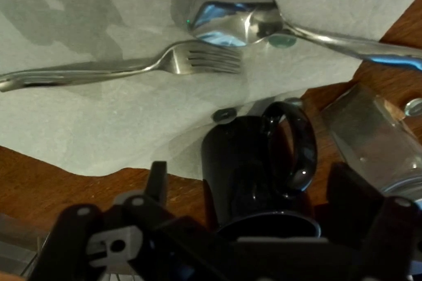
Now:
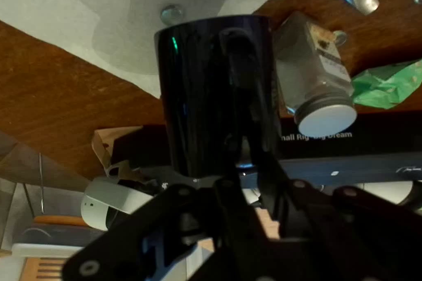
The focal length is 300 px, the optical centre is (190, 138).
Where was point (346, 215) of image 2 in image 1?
on the gripper
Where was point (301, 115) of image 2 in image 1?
hidden
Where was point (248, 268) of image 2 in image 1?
on the gripper
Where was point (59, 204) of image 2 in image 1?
out of view
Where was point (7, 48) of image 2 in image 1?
[87, 180]
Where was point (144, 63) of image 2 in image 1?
hidden
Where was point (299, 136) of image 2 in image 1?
hidden
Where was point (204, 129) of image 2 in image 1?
moved
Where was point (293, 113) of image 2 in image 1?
hidden
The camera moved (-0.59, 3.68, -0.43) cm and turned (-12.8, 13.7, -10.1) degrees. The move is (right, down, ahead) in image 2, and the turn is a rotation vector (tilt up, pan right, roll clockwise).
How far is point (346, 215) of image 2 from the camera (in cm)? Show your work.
In image 1: it moves with the camera, so can't triangulate
Depth ≈ 11.4 cm
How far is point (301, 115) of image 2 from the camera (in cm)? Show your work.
In image 1: hidden, so can't triangulate
Depth ≈ 22.3 cm
